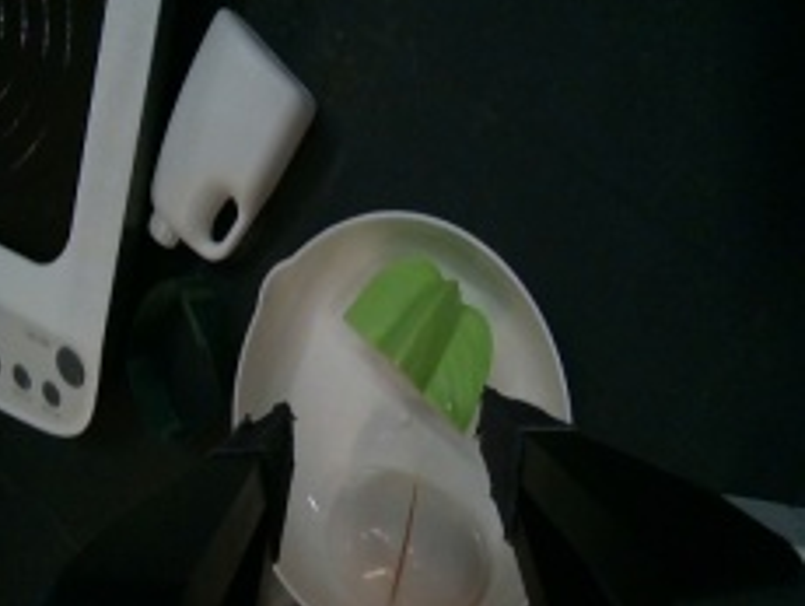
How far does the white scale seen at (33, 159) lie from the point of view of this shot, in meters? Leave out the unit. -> 0.208
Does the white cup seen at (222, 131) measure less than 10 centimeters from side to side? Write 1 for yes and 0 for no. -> 1
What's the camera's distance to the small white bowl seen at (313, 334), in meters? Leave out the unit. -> 0.214
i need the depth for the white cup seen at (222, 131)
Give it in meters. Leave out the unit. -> 0.197
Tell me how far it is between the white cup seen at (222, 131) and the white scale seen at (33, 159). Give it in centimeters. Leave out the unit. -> 7.6
